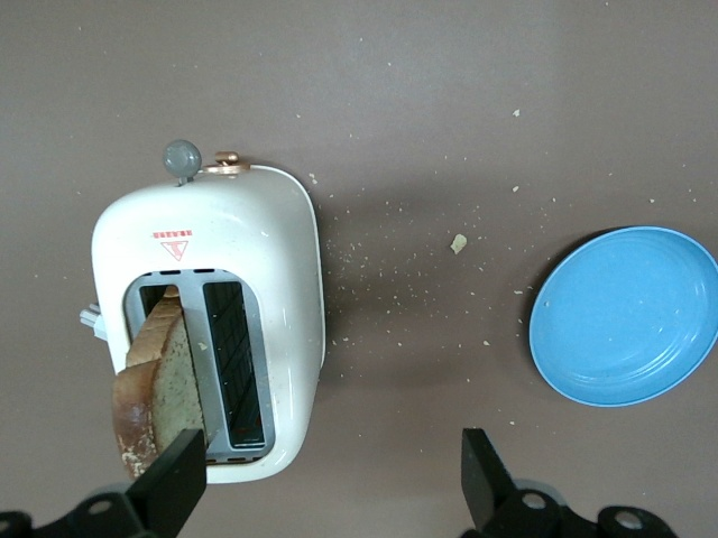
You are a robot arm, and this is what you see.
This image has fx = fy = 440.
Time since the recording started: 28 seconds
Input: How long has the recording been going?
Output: 28 seconds
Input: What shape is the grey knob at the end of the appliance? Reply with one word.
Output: Sphere
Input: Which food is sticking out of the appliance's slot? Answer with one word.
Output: Bread
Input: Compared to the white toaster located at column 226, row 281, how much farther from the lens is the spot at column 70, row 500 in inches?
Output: 8.8
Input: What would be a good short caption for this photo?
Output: Making toast amid scattered crumbs
